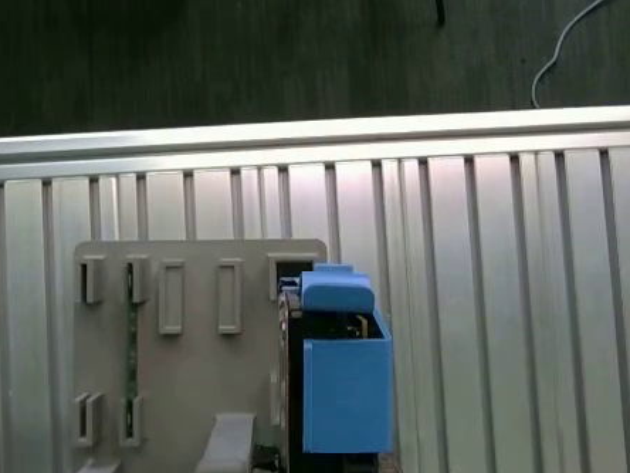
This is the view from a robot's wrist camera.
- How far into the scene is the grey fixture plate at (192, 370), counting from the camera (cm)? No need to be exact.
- It's about 45 cm away.
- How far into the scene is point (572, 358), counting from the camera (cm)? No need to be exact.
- It's about 48 cm away.
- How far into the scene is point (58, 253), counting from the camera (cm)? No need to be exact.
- It's about 45 cm away.
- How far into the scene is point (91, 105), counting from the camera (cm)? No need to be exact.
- It's about 128 cm away.
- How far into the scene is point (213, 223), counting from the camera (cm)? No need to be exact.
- It's about 46 cm away.
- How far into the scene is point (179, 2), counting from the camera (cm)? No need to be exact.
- It's about 130 cm away.
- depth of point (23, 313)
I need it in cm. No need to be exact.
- It's 45 cm away.
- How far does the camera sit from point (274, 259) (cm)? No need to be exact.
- It's about 45 cm away.
